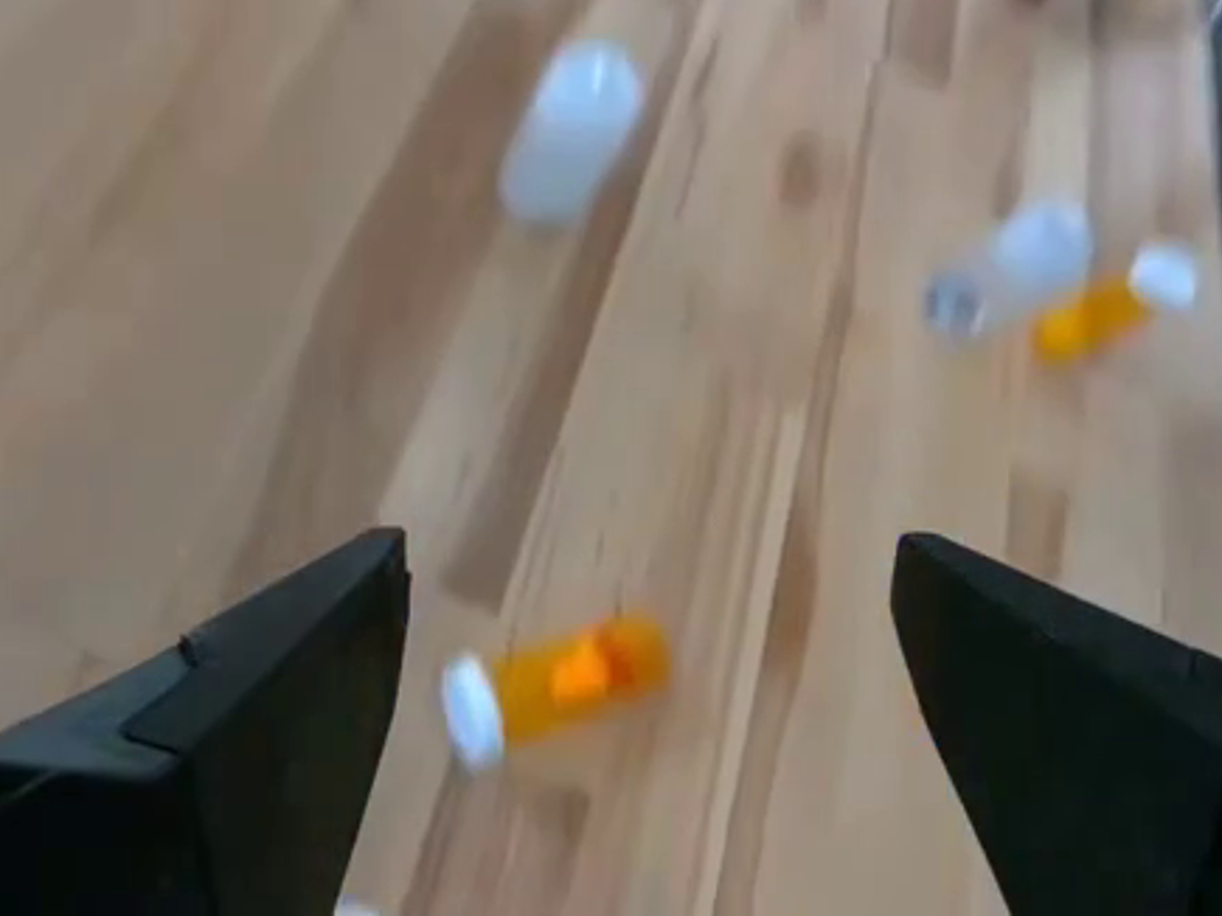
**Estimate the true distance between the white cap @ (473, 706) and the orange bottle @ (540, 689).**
about 1.1 inches

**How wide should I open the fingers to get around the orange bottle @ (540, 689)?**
about 1.0 inches

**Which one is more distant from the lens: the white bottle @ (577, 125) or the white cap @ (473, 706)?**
the white bottle

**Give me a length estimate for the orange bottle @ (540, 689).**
about 2.7 inches

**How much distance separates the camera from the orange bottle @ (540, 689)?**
about 10.3 inches

